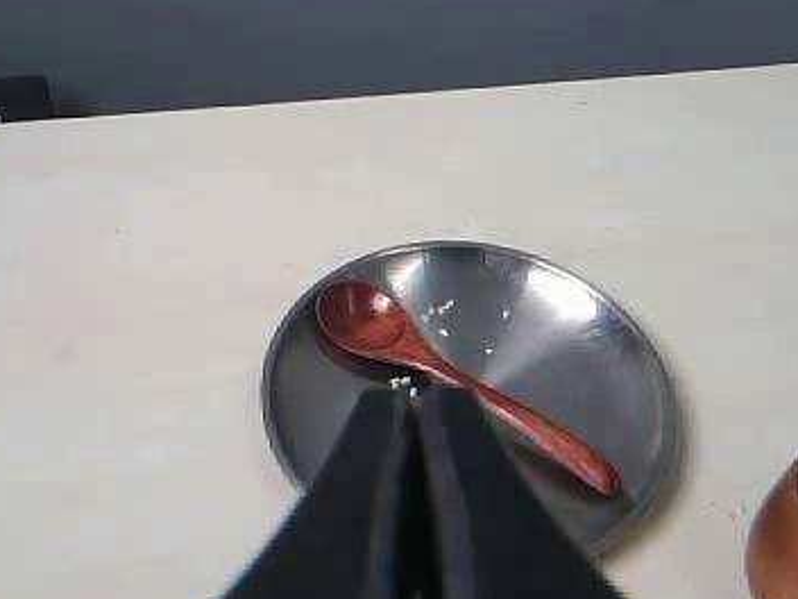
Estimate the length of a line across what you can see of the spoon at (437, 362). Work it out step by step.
Real span ≈ 16.0 cm
Edges: (318, 295), (595, 450)
Apparent span = sqrt((595 - 318)^2 + (450 - 295)^2) = 317 px
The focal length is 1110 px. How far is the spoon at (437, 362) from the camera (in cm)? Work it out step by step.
Depth = focal length * real span / apparent span = 1110 * 16.0 / 317 = 56.0 cm
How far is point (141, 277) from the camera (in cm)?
61.1
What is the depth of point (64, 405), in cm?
54.3
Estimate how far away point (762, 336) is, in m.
0.614
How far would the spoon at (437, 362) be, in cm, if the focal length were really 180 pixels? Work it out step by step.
Depth = focal length * real span / apparent span = 180 * 16.0 / 317 = 9.1 cm
